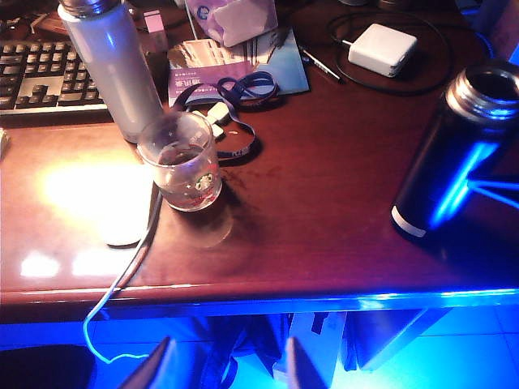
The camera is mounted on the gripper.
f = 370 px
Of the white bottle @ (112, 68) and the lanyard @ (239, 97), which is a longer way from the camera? lanyard
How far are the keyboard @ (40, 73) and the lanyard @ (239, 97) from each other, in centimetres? 29.8
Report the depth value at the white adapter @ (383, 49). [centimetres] 56.1
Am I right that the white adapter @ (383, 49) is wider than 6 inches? no
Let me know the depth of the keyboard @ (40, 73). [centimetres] 54.9
